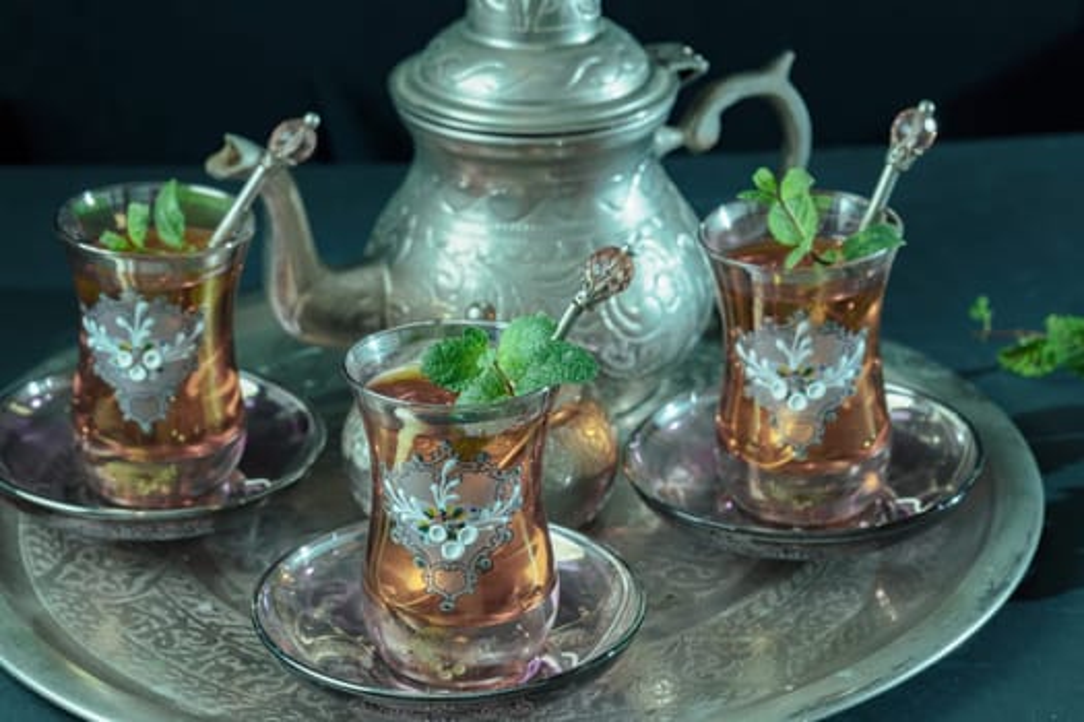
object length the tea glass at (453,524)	0.101 metres
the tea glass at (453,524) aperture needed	0.047 metres
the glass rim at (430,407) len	0.055 metres
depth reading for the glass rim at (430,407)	0.800 metres
